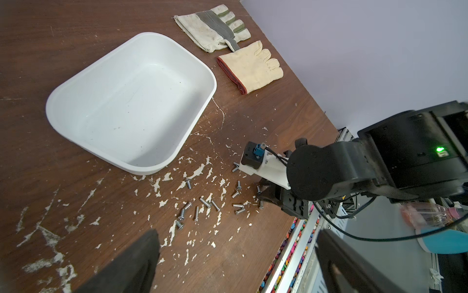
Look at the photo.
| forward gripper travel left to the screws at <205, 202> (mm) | 158 |
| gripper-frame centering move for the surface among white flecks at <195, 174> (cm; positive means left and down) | [7.7, 10.0] |
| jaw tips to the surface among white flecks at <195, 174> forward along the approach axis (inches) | 7.5 |
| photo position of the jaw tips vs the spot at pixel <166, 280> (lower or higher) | higher |
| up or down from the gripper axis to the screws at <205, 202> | down |
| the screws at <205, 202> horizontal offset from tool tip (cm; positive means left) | 5.6 |
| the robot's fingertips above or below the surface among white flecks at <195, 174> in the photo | below |
